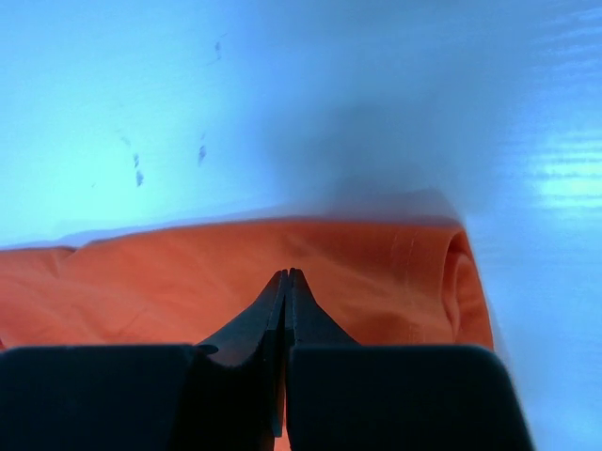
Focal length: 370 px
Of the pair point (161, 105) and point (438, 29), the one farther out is point (161, 105).
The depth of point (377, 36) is 4 in.
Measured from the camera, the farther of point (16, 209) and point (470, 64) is point (16, 209).
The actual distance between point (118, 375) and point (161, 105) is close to 5 in.
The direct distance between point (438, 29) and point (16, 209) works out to 11 in.
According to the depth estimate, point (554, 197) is 4 in from the camera.
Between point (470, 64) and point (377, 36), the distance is 1 in.
